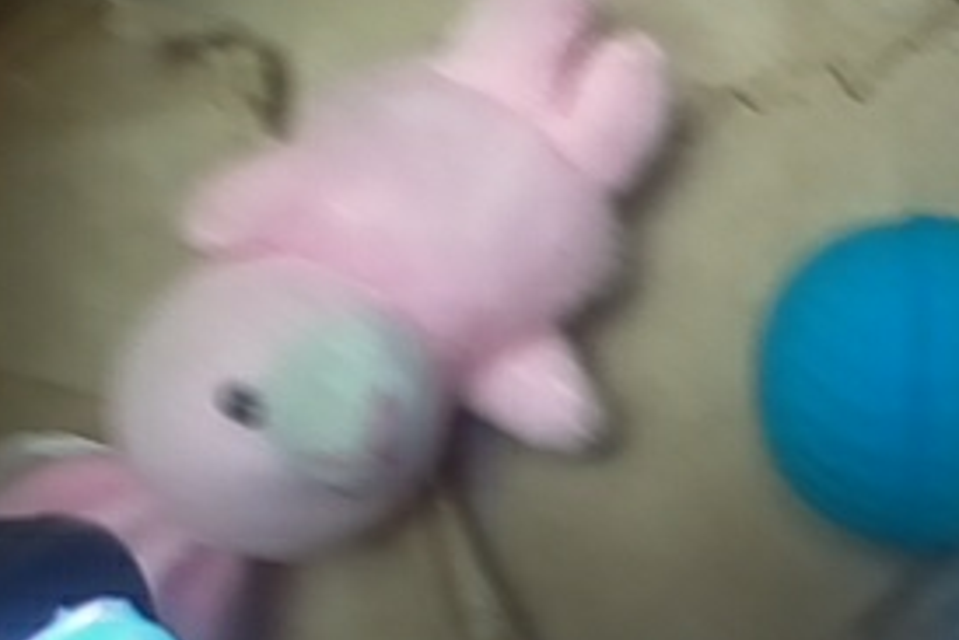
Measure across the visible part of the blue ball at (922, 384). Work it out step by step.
Physical size ≈ 3.8 cm
Opposite edges: (922, 218), (922, 547)
Apparent size = 547 - 218 = 329 px
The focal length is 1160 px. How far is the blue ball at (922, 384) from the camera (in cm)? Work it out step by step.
Depth = focal length × physical size / apparent size = 1160 × 3.8 / 329 = 13.4 cm
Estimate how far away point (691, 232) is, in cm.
15.9
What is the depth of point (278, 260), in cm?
12.5
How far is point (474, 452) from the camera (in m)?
0.16
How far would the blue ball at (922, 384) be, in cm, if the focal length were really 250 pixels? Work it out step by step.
Depth = focal length × physical size / apparent size = 250 × 3.8 / 329 = 2.9 cm
